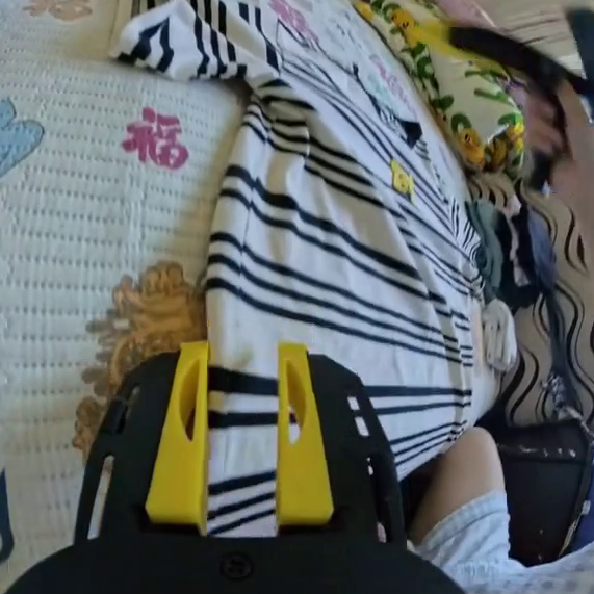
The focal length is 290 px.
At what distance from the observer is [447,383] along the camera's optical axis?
1.959 feet

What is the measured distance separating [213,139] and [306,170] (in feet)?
0.406

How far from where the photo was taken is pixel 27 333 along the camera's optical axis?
0.432 feet

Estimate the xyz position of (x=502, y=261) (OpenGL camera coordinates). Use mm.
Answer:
(908, 179, -1135)

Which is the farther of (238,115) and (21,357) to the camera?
(238,115)

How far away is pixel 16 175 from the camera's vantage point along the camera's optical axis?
0.448 feet

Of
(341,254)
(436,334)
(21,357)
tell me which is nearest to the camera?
(21,357)

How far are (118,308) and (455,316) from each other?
2.376 ft

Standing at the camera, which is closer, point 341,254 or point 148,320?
point 148,320

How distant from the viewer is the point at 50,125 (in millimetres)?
157

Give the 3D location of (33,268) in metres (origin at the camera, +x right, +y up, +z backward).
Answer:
(-0.170, 0.025, -0.142)

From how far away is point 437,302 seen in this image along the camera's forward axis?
22.36 inches

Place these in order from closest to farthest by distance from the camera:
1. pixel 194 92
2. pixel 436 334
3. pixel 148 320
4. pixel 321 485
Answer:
1. pixel 321 485
2. pixel 148 320
3. pixel 194 92
4. pixel 436 334

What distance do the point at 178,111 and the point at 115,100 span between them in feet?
0.205

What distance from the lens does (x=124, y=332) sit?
0.600ft

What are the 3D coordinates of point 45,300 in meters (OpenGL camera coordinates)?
(-0.162, 0.004, -0.144)

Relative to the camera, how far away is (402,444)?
426 mm

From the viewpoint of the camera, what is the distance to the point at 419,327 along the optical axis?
50.9 centimetres

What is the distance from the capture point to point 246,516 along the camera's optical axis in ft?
0.688

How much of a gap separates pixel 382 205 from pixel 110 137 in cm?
35.1

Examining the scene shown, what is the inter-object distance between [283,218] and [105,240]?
0.182 m

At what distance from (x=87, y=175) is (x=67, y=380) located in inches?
6.07

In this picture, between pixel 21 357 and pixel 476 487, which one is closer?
pixel 21 357
